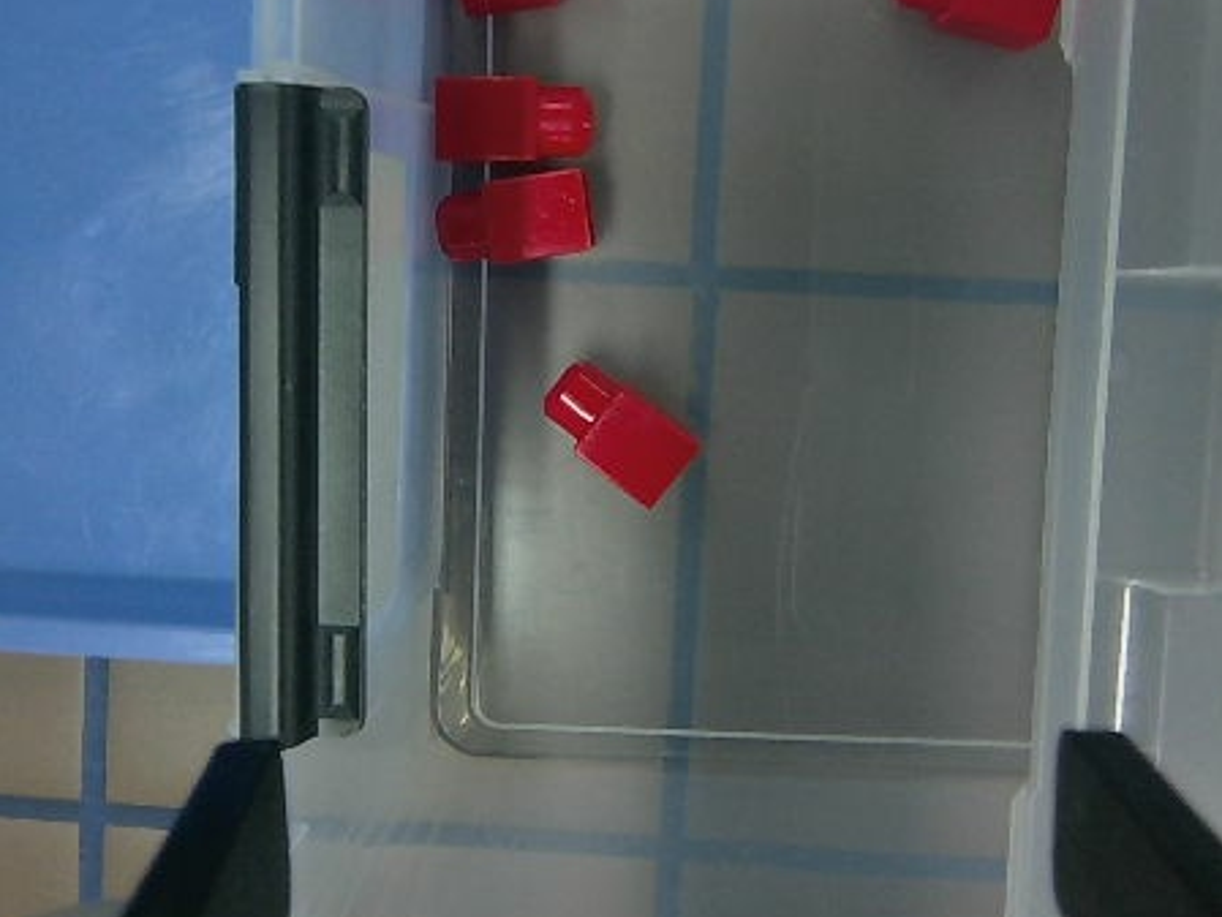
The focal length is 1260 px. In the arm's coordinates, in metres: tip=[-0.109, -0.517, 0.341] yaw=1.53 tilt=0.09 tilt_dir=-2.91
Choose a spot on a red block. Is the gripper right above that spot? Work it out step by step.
Red block: at (627, 439)
Where the gripper would land: (626, 442)
Offset right in the image ≈ 0.001 m
Offset up in the image ≈ 0.001 m
Image right, in the arm's axes = (cos(yaw), sin(yaw)) = (cos(1.53), sin(1.53)) = (0.041, 0.999)
Image up, in the arm's axes = (-sin(yaw), cos(yaw)) = (-0.999, 0.041)
Move = offset right × image right + offset up × image up = 0.001 × (0.041, 0.999) + 0.001 × (-0.999, 0.041) = (-0.001, 0.001) m
New position = tip + move = (-0.109, -0.517) + (-0.001, 0.001) = (-0.110, -0.516) m
Distance to move = √((-0.001)² + 0.001²) = 0.001 m
Lined up (within 0.02 m)? 0.001 < 0.02, so yes
